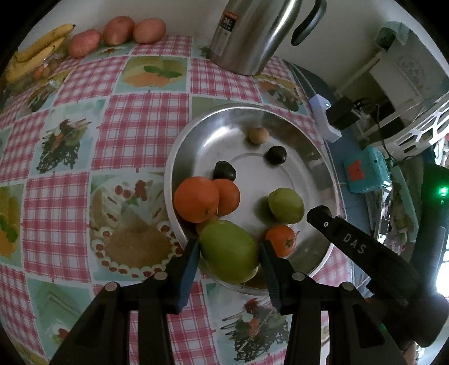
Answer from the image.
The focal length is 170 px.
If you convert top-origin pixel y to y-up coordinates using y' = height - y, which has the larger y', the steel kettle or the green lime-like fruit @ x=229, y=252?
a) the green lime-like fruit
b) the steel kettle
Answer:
b)
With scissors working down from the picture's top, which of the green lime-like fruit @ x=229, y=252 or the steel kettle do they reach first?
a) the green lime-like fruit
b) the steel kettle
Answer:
b)
